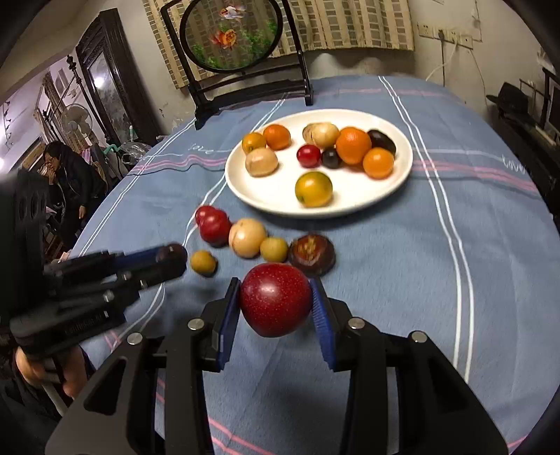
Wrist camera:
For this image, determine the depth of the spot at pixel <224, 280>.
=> The spot at pixel <224, 280> is at a depth of 20.8 centimeters.
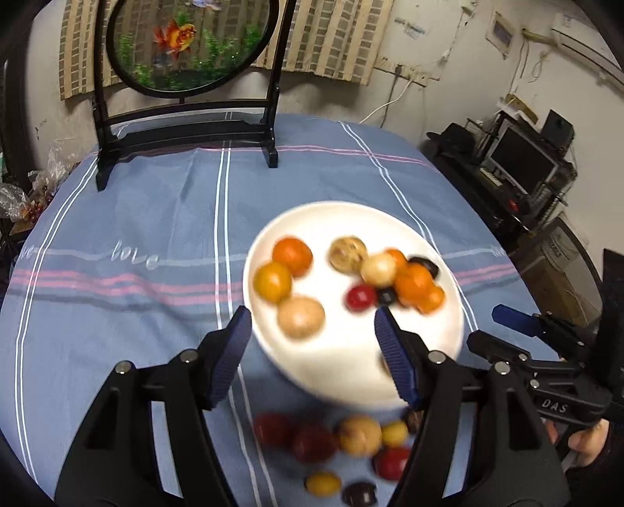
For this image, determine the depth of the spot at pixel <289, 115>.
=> The spot at pixel <289, 115> is at a depth of 58.0 centimeters.
